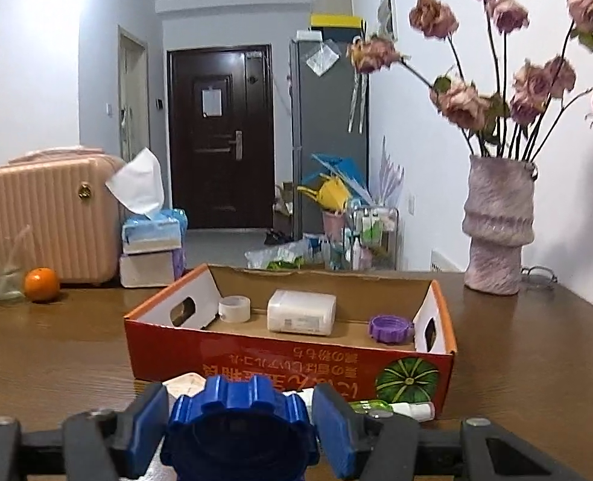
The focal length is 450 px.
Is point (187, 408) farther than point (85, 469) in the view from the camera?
Yes

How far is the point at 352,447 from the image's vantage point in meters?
0.088

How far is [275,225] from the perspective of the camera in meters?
4.735

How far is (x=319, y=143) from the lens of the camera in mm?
3250

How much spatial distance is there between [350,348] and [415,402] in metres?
0.082

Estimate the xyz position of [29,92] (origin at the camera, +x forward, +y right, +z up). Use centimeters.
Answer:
(262.1, -181.2, 109.5)

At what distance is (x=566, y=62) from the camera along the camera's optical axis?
59.5 cm

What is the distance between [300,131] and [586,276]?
2688 millimetres

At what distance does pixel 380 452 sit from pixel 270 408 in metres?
0.043

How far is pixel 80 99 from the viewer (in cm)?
272.0

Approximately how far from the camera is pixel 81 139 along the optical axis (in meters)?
2.768

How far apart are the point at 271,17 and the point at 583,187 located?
15.222 ft

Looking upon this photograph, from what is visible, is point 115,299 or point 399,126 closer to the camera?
point 115,299

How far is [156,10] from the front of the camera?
4379 millimetres

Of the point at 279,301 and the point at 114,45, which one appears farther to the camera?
the point at 114,45

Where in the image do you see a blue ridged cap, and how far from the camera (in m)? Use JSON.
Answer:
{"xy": [238, 446], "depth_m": 0.123}

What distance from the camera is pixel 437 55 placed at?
5.274 feet

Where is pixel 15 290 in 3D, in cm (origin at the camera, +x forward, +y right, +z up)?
(68.1, -49.6, -7.9)

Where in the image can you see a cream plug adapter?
[187,384]
